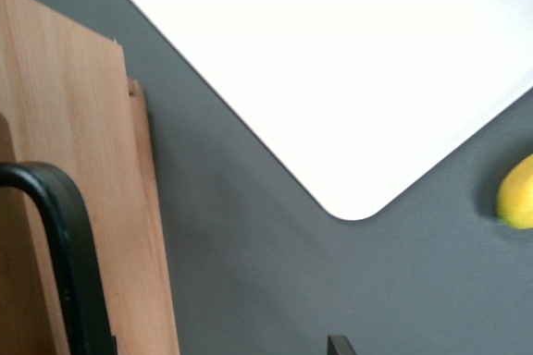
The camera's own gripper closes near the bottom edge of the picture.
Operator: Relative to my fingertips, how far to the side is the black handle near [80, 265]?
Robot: Left 1.5in.
